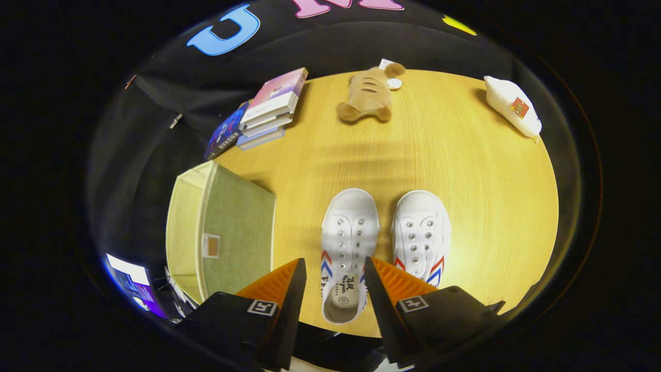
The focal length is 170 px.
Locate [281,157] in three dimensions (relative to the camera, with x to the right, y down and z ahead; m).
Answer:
(-0.138, -0.101, 0.405)

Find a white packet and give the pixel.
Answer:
[514,106]

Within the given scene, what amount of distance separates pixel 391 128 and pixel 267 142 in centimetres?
34.1

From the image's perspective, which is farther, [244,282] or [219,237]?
[244,282]

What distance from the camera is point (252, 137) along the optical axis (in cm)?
42.8

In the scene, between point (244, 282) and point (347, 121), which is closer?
point (244, 282)

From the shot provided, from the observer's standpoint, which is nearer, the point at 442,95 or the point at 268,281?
the point at 268,281

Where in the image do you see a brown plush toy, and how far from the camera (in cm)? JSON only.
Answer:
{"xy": [369, 95], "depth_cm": 30.1}

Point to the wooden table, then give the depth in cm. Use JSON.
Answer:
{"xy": [465, 170], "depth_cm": 23.6}

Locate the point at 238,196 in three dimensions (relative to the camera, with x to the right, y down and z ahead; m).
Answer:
(-0.165, 0.006, 0.254)

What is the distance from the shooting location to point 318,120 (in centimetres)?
41.1

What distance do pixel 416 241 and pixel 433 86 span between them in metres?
0.463

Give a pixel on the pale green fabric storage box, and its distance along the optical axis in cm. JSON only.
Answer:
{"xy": [227, 232], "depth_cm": 22.3}

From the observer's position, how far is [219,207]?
0.213 meters

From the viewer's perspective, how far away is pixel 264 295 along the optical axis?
0.078 m

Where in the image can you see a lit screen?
(131, 284)

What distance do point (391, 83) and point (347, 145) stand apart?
241 mm

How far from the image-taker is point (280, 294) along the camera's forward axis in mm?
80

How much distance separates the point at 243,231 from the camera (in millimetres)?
258

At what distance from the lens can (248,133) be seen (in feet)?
1.376

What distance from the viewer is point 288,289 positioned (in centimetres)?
9.0

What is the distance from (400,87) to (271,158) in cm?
42.1
